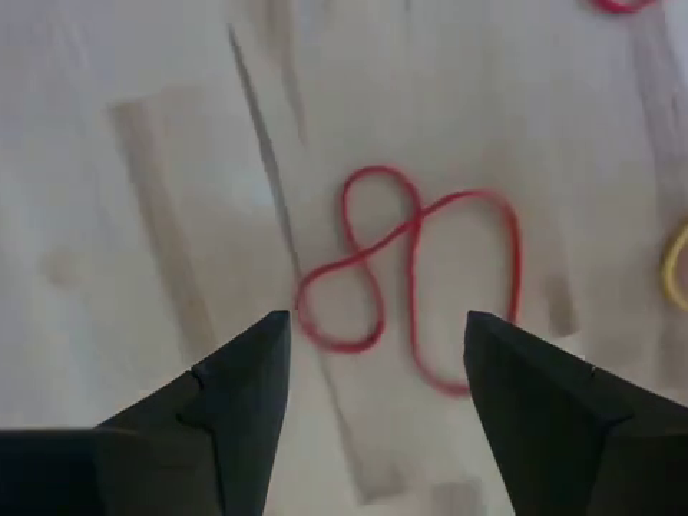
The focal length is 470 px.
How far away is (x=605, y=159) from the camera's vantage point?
0.490 feet

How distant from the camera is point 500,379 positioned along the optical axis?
8.8cm

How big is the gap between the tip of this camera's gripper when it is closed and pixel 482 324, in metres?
0.022

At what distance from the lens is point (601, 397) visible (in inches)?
2.63

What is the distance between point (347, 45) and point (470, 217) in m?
0.067

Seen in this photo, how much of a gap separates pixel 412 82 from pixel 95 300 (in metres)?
0.126

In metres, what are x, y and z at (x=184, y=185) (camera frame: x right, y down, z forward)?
(-0.052, -0.023, 0.150)

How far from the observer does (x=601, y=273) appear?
15.5 centimetres

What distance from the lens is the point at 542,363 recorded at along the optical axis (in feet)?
0.257

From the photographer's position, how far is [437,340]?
0.158m

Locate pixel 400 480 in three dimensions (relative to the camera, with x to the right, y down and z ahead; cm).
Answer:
(2.0, 7.9, 16.6)

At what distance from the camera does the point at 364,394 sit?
0.161m

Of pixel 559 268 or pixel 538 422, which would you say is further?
pixel 559 268

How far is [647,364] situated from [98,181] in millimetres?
195

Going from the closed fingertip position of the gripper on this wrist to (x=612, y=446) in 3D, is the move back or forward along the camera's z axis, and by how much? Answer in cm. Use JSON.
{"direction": "back", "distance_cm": 5.0}

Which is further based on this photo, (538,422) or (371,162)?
(371,162)

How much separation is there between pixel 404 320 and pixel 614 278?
0.234 feet

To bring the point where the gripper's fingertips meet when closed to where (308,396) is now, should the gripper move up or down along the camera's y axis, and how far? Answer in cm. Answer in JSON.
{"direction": "down", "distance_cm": 2.9}

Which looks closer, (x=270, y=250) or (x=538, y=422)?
(x=538, y=422)

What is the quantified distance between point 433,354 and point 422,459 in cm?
3.9

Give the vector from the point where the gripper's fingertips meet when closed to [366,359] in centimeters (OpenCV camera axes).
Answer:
(-0.3, 1.6, 5.0)

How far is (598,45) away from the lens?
0.144 metres

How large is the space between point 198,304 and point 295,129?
6.6 cm

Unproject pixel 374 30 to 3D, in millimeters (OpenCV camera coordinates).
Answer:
(10, -70, 144)

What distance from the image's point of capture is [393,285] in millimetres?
155
